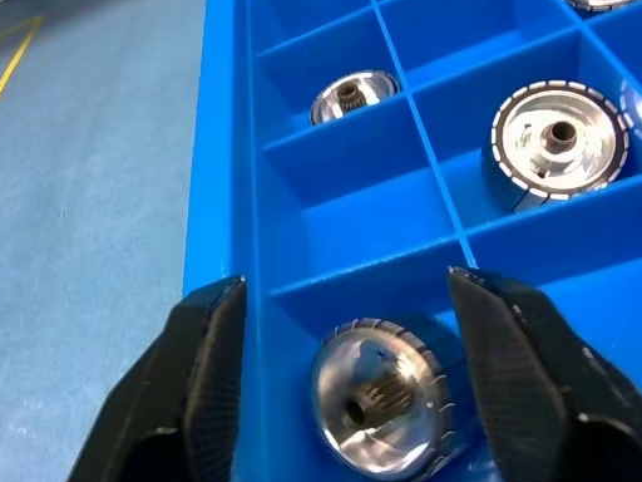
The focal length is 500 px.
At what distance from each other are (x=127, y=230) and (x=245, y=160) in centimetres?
12.0

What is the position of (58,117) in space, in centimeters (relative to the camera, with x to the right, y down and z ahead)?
(-18.7, -8.8, 33.8)

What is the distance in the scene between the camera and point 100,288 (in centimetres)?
22.7

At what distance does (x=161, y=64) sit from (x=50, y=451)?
0.787 feet

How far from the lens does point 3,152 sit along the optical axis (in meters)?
0.34

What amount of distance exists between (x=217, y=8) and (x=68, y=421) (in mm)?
175

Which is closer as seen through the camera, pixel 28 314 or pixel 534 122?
pixel 534 122

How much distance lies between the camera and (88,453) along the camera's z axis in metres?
0.06

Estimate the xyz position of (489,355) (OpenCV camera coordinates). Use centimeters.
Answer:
(3.0, 2.0, 9.0)

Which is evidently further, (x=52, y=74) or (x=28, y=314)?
(x=52, y=74)

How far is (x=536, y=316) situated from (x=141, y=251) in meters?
0.19

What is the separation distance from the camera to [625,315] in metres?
0.13

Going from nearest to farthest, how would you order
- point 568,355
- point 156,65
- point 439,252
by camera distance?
point 568,355 < point 439,252 < point 156,65

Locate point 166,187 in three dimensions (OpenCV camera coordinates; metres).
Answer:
(-0.079, -0.027, 0.248)

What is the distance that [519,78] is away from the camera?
153mm

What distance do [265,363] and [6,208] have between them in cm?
26.1

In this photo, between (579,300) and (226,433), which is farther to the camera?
(579,300)

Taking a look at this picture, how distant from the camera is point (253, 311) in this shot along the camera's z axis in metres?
0.12

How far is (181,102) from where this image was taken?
0.934ft

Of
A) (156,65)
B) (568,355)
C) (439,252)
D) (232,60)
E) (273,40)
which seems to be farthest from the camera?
(156,65)

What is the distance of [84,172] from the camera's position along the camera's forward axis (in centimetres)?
28.7

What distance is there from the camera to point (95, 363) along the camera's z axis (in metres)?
0.20

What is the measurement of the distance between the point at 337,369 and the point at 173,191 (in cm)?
15.6
